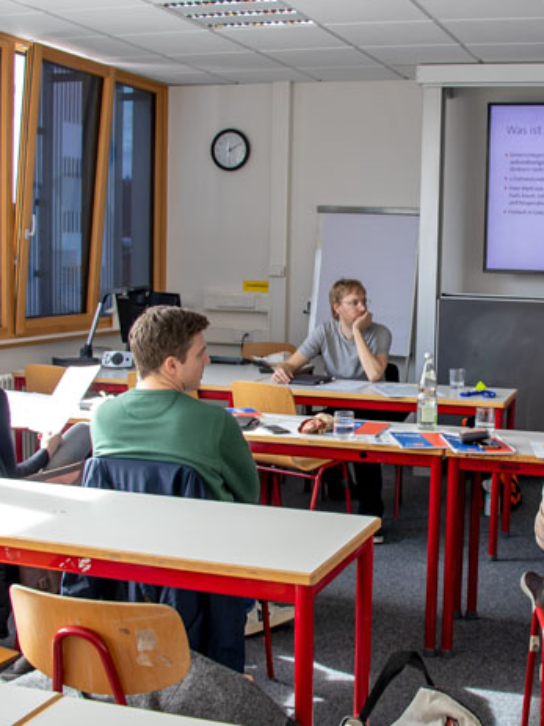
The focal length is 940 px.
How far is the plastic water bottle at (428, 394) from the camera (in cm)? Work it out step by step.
Opposite edges: (427, 353), (427, 427)
Real size ≈ 33.3 cm
Apparent size = 427 - 353 = 74 px
Distance = focal length × real size / apparent size = 940 × 33.3 / 74 = 423.0 cm
